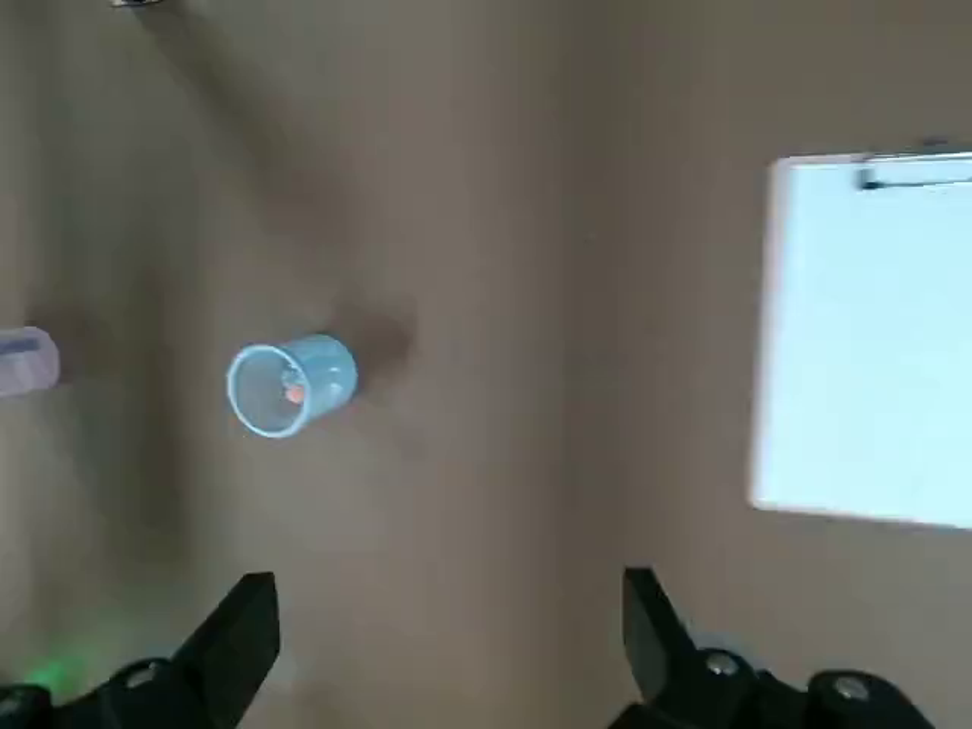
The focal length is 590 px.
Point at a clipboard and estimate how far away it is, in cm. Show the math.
Location: (874, 336)
Endpoints: (860, 154), (860, 518)
Span in pixels = 518 - 154 = 364 px
True span ~ 31.1 cm
Depth = focal length * true span / span in pixels = 590 * 31.1 / 364 = 50.4 cm
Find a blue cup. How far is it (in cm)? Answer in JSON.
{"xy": [290, 385], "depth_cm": 60.3}
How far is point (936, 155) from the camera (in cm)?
45.3
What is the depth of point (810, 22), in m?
0.46
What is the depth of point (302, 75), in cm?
58.5
